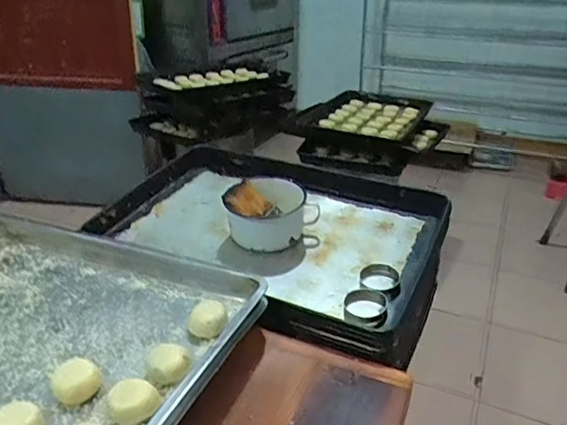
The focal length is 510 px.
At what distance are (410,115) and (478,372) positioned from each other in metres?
0.89

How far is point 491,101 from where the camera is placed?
238.9 cm

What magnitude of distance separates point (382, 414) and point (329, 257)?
0.34m

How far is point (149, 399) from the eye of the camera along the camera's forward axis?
555 mm

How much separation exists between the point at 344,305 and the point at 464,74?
1.81 metres

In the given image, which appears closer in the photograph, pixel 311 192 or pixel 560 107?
pixel 311 192

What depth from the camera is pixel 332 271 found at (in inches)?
34.16

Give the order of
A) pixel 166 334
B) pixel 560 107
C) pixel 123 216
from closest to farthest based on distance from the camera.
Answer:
pixel 166 334 → pixel 123 216 → pixel 560 107

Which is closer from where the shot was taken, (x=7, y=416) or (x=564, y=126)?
(x=7, y=416)

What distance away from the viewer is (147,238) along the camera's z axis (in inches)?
38.78

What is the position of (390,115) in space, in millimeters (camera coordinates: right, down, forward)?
(371, -336, 1770)

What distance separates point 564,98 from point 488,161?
0.43 metres

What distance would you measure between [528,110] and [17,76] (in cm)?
231.6

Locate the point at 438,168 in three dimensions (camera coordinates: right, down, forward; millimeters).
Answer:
(768, -218, 2524)

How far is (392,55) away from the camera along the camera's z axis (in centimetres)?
243.0

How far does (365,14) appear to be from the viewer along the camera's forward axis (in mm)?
2435

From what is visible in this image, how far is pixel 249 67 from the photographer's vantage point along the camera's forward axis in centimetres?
218.5

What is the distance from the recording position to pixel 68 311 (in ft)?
2.39

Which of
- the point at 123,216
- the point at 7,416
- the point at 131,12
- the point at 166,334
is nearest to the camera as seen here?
the point at 7,416

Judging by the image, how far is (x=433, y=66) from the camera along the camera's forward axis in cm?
232.3

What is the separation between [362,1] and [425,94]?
549 millimetres

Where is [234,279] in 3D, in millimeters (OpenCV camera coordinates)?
(-73, 99, 751)

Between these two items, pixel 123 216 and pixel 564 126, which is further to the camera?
pixel 564 126
